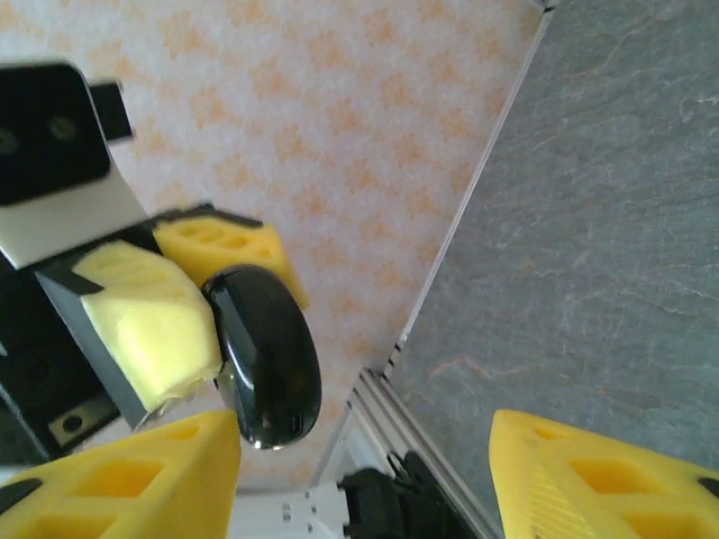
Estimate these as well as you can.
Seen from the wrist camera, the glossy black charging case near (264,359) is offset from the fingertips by 2.3 cm to the left.
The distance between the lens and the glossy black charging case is 9.9 cm.
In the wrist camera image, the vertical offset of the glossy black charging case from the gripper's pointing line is 1.0 cm up.
